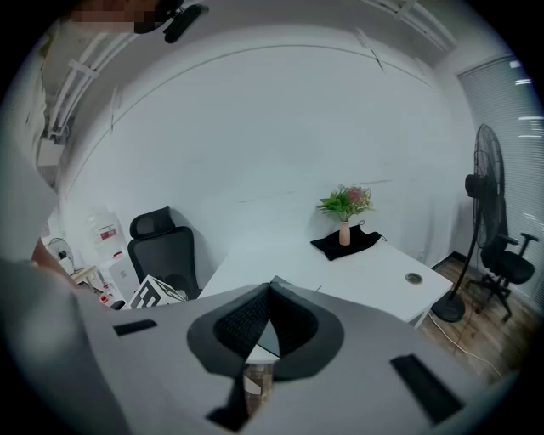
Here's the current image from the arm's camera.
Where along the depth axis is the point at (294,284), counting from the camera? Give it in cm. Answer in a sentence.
Along the camera's viewing axis, the point at (294,284) is 42.9 cm out.
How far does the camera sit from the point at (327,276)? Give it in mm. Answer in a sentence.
The point at (327,276) is at a depth of 430 mm.
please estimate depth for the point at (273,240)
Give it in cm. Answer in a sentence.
The camera is separated from the point at (273,240) by 74.8 cm.
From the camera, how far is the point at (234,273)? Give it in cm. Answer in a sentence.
The point at (234,273) lies at roughly 55.6 cm from the camera.
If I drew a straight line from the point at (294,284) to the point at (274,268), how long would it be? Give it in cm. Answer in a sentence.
The distance separating the point at (294,284) and the point at (274,268) is roughly 13.8 cm.
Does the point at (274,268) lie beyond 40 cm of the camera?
Yes
